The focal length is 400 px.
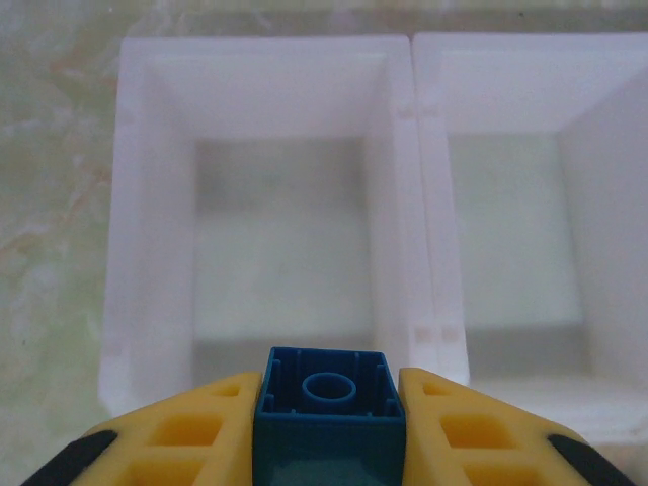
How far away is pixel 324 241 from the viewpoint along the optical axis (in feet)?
0.747

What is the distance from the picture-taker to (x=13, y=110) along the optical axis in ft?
0.778

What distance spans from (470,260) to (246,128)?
0.147m

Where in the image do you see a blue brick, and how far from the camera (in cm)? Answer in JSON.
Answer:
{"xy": [328, 416], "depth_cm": 6.5}

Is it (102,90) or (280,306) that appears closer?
(280,306)

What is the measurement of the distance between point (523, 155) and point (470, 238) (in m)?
0.063

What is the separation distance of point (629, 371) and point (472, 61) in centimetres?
16.6

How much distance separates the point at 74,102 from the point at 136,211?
0.459 feet

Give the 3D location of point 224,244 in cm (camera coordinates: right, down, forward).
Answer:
(-5.7, 0.1, 22.5)

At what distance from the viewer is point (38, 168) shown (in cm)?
23.1

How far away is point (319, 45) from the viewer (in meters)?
0.165

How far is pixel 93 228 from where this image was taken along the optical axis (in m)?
0.226

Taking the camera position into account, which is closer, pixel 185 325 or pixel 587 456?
pixel 587 456

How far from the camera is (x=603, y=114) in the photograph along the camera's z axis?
0.203 meters

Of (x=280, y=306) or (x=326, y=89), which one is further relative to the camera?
(x=280, y=306)

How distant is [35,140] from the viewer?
0.234 meters

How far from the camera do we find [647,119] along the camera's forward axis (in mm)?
180

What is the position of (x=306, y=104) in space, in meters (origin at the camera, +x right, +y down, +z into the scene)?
(-0.009, -0.069, 0.198)
